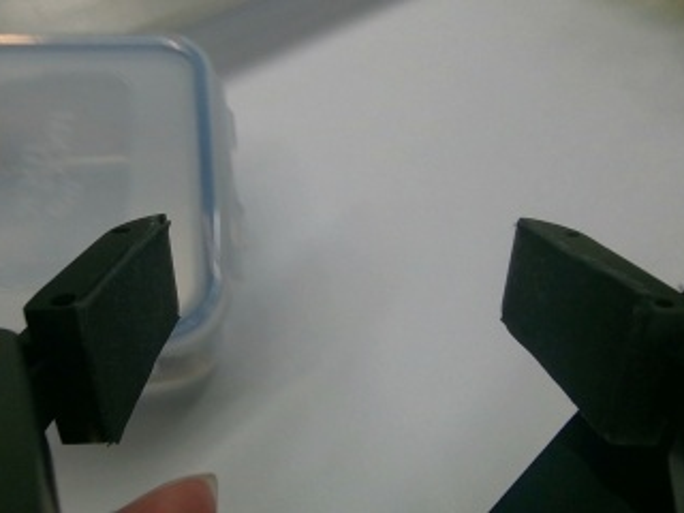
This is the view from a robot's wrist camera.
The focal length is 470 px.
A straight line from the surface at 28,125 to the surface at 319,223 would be 12.4 cm long.
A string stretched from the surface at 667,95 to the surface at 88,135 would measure 34.3 cm.
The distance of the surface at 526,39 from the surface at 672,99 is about 9.9 cm.
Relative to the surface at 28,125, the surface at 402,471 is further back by 3.5 cm.
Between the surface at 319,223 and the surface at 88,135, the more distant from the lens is the surface at 319,223.
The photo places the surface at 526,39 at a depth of 31.7 cm.
